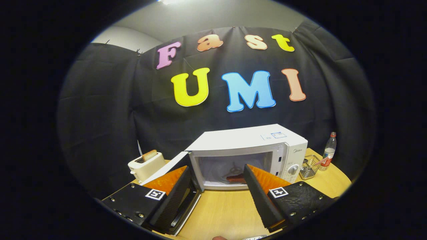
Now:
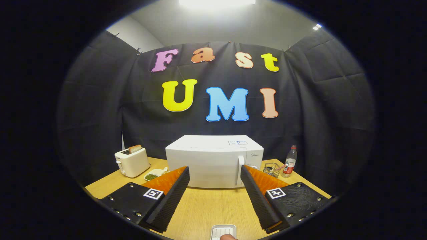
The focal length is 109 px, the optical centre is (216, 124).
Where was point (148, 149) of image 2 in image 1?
[167, 152]
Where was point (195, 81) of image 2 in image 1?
[207, 69]
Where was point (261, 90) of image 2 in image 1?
[282, 71]
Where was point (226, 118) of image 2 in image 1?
[250, 106]
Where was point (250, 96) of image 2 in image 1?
[273, 79]
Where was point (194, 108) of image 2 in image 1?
[212, 99]
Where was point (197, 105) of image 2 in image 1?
[214, 95]
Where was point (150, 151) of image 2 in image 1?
[170, 154]
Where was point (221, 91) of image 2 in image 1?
[239, 76]
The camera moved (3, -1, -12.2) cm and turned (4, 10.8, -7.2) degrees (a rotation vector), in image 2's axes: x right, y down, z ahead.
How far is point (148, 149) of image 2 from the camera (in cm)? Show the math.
Match in image 1: (167, 152)
Lens distortion: too large to triangulate
Depth by eye ≈ 80.4 cm
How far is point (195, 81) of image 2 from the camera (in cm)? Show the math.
Match in image 1: (207, 69)
Lens distortion: too large to triangulate
Depth by eye ≈ 84.0 cm
